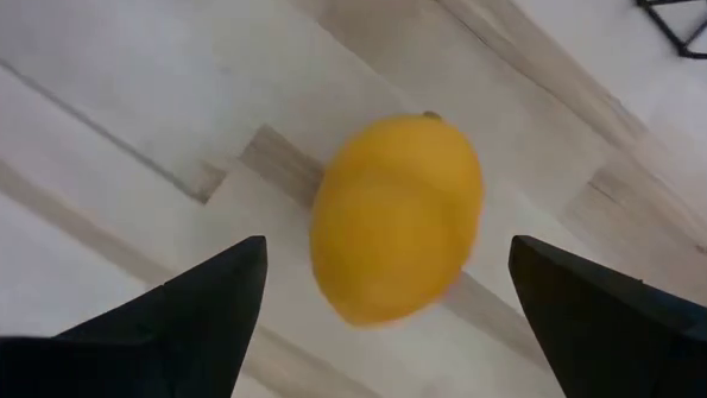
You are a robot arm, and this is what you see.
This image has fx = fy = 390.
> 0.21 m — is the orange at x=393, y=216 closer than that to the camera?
yes
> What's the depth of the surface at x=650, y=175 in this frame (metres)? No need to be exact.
0.17 m
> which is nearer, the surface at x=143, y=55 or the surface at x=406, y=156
the surface at x=406, y=156
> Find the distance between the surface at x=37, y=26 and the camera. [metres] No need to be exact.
0.15 m
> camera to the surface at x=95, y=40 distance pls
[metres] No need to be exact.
0.15 m
